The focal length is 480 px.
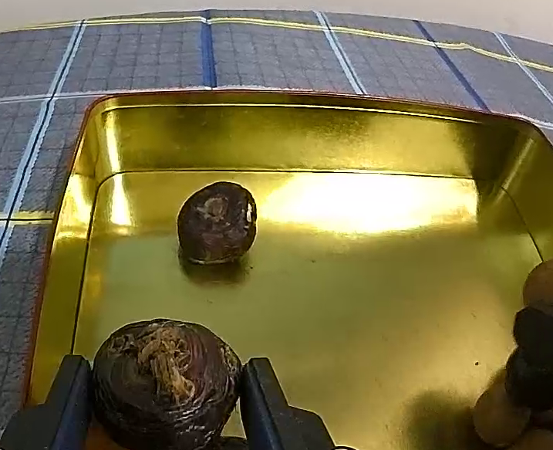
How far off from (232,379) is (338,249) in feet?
0.385

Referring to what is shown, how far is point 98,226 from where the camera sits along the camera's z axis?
0.205m

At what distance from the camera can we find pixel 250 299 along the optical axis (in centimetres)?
19.3

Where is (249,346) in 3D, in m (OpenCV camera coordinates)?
(-0.010, 0.046, 0.179)

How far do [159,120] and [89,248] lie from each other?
0.067 metres

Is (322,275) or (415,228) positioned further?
(415,228)

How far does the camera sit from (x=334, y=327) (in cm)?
19.0

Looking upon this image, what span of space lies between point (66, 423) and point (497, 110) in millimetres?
358

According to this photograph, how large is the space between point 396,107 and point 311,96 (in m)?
0.043

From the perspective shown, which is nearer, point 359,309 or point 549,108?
point 359,309

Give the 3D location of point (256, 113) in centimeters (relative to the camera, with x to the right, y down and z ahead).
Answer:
(-0.8, -5.1, 21.5)

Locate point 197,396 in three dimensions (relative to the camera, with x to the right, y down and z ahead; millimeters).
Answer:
(-17, 38, 100)

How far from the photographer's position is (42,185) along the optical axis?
221 millimetres

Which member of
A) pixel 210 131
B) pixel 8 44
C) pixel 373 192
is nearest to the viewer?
pixel 210 131

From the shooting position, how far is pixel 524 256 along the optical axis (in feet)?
0.772

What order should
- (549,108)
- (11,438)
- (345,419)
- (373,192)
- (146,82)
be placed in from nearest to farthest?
(11,438) → (345,419) → (373,192) → (146,82) → (549,108)

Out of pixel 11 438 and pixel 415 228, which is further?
pixel 415 228

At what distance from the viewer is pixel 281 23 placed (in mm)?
378

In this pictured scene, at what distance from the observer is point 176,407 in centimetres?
9.7

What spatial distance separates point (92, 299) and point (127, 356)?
8.8 centimetres

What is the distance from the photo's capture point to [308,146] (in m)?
0.235

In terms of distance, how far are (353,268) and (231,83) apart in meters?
0.155

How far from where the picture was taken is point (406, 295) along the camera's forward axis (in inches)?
8.15
